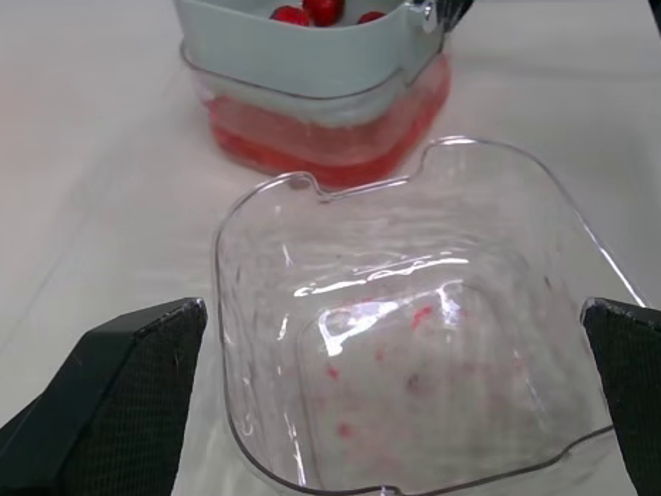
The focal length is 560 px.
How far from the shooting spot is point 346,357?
0.914ft

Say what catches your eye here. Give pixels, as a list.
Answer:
- square clear plastic bowl [238, 403]
- pale grey perforated colander [300, 61]

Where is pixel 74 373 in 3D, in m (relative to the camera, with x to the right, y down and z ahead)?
(-0.031, 0.015, 0.067)

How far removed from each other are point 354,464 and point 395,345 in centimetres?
6.5

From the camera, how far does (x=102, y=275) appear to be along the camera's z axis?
33.8 cm

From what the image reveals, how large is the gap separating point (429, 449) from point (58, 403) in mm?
207

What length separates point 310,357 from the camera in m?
0.280

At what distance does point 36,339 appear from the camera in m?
0.311

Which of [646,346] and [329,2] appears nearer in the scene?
[646,346]

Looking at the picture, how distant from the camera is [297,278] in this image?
312 mm

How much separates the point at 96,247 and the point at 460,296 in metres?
0.226

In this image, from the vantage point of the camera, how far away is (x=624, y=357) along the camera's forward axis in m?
0.086

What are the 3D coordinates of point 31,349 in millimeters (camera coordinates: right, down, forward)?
(-163, 56, 306)

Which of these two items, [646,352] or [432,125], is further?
[432,125]

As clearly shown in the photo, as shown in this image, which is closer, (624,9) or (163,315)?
(163,315)

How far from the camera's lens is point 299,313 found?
299 mm

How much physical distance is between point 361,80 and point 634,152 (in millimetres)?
195

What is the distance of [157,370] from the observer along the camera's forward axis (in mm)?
78
